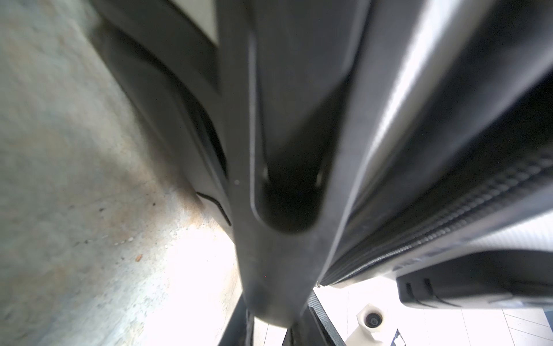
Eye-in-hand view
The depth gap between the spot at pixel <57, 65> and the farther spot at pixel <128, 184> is 1.0 inches.
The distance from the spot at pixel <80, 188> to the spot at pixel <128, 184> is 0.7 inches.
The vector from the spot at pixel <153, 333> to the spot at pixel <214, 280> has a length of 2.8 inches.
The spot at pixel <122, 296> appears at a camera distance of 3.3 inches.
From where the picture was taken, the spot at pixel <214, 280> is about 7.0 inches away.
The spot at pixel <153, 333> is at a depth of 4.3 inches.
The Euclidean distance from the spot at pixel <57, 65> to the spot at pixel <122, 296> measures 3.2 inches.
